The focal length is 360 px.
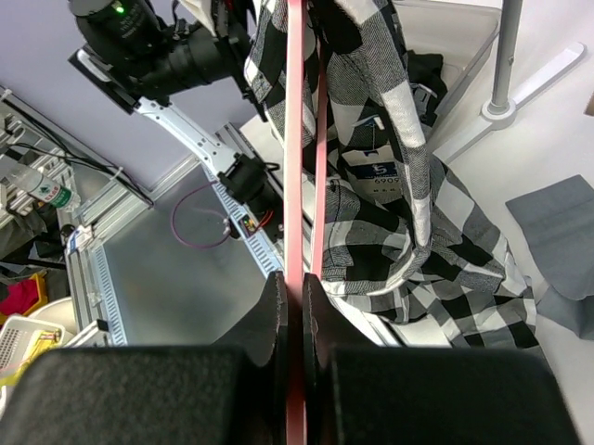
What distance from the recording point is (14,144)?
735 millimetres

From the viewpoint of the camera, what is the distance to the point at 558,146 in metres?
0.606

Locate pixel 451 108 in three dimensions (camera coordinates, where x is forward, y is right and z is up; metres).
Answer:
(0.663, 0.277, 0.216)

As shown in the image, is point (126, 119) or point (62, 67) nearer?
point (62, 67)

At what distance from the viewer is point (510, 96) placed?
0.660m

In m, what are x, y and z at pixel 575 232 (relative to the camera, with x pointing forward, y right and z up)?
(0.529, 0.405, -0.009)

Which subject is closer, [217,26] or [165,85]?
[217,26]

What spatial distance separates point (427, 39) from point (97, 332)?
985 mm

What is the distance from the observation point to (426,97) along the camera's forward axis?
2.094ft

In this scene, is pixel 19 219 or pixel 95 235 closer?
pixel 95 235

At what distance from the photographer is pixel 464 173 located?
651mm

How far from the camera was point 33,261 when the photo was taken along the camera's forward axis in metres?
1.752

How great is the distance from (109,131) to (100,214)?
0.302 meters

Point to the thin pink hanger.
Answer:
(295,139)

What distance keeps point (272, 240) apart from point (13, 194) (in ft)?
3.341

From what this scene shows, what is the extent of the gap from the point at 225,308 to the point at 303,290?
64.4 centimetres

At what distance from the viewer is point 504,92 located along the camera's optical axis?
60.8cm

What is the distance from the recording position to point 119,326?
807 mm
